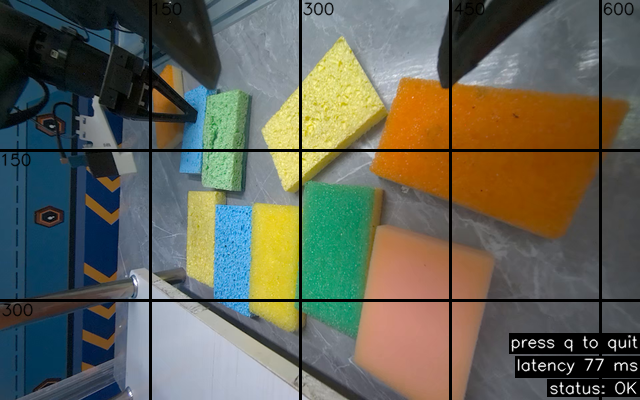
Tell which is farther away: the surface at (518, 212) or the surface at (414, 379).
the surface at (414, 379)
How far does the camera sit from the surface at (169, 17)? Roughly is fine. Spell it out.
seven centimetres
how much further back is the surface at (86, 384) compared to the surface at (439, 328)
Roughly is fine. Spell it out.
forty-four centimetres
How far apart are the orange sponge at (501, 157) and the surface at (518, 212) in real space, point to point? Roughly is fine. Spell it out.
three centimetres
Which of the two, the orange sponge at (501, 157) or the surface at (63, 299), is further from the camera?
the surface at (63, 299)
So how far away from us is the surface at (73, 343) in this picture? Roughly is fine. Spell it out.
fifty-seven centimetres
